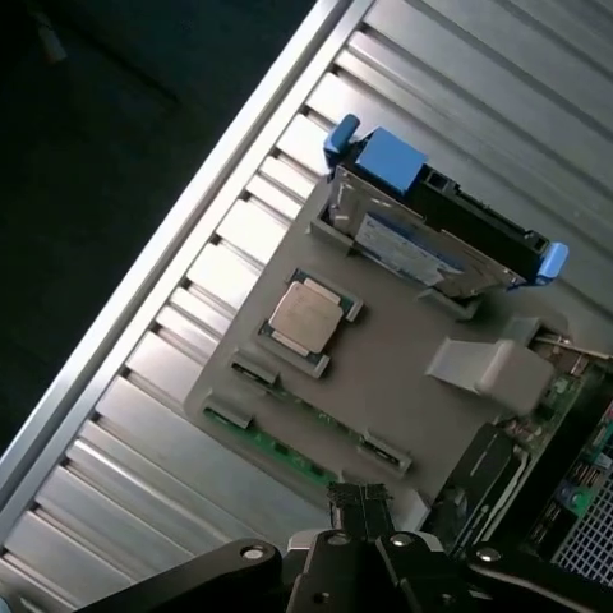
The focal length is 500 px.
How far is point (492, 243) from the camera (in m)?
0.224
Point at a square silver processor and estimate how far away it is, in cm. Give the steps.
Location: (307, 316)
Opposite edges: (292, 342), (323, 288)
Size in pixels = √((323 - 292)² + (342 - 288)²) = 62 px
Physical size ≈ 4.4 cm
Depth = focal length · physical size / size in pixels = 500 · 4.4 / 62 = 35.5 cm
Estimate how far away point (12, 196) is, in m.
1.233
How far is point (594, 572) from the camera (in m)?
0.288
